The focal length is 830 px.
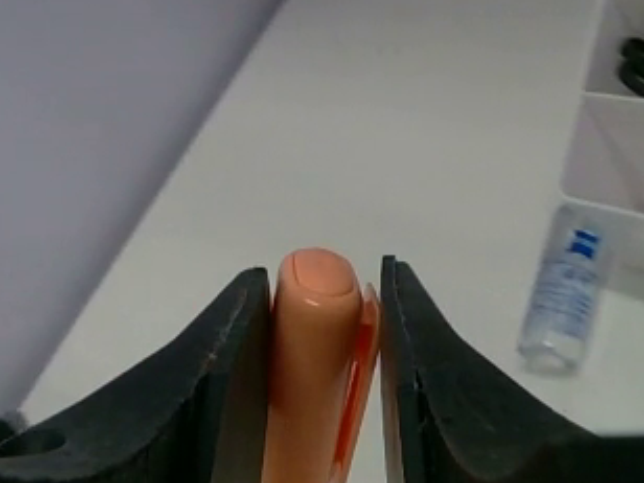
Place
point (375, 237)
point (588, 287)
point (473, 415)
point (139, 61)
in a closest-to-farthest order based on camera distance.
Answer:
point (473, 415)
point (588, 287)
point (375, 237)
point (139, 61)

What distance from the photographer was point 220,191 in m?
0.721

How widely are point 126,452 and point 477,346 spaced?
41.4 cm

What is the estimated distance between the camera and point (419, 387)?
9.1cm

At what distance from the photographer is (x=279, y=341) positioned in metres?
0.141

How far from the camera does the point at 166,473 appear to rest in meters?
0.070

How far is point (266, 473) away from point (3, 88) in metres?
0.621

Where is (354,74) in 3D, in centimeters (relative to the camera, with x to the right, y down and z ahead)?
(2.7, -14.0, 68.4)

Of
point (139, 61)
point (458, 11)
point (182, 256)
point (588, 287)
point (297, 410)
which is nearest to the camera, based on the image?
point (297, 410)

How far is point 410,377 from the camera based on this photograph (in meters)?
0.094

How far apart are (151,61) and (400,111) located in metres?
0.280

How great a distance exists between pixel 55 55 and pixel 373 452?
45.6cm

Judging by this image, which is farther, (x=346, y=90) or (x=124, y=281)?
(x=124, y=281)

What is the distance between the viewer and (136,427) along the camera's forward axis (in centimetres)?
8.0

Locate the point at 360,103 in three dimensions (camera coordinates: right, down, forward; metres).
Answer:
(0.031, -0.111, 0.656)

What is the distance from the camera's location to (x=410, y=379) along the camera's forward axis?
94 millimetres

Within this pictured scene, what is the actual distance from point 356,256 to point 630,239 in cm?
21.7

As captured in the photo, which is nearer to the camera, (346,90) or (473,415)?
(473,415)

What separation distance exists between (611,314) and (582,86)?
0.120 metres

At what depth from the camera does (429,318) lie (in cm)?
11.4

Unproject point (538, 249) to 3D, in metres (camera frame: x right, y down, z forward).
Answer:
(0.125, 0.005, 0.475)

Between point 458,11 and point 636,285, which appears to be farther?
point 458,11

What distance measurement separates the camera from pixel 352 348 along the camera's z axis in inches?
5.65
